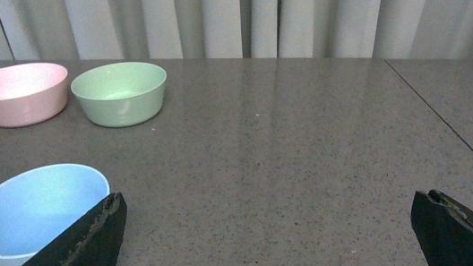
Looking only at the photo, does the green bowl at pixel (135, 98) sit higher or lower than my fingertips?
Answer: Higher.
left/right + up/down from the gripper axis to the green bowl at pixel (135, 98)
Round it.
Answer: Left 12 centimetres, down 12 centimetres.
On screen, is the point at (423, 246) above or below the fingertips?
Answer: Below.
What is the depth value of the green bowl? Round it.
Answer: About 42 centimetres.
